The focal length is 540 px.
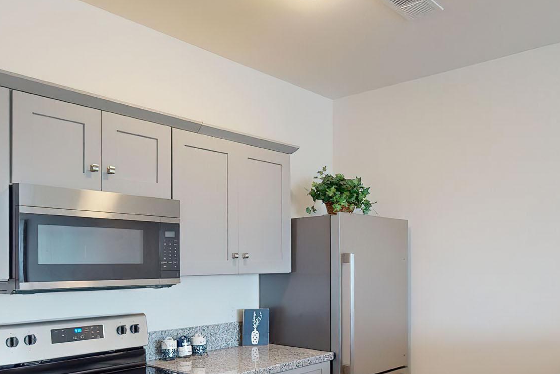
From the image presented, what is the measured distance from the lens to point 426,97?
3631 mm

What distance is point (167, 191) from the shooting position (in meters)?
2.63

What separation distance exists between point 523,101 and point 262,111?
1.60m

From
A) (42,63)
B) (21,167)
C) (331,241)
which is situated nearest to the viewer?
(21,167)

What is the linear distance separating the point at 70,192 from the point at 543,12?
7.82ft

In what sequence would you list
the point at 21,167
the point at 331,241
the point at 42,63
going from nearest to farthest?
1. the point at 21,167
2. the point at 42,63
3. the point at 331,241

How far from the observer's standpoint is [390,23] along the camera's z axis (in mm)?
2886

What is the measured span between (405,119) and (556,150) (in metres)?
1.01

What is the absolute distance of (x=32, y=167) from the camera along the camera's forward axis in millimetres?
2180

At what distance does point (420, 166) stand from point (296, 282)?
1.16m

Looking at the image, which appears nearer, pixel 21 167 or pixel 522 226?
pixel 21 167

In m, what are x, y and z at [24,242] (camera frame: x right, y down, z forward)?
(-0.97, 0.22, 2.06)

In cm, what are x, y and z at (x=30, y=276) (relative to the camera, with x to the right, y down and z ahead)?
(-95, 35, 205)

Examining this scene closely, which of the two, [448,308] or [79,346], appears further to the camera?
[448,308]

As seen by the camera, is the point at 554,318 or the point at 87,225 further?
the point at 554,318

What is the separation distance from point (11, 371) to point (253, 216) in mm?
1417

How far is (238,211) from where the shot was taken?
116 inches

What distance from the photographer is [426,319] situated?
134 inches

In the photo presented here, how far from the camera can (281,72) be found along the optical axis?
3.65 meters

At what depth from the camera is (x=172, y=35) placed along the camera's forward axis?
3111 millimetres

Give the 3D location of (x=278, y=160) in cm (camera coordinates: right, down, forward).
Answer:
(0, -14, 325)

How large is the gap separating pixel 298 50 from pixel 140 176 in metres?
1.28

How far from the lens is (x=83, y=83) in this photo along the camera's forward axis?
8.88 ft
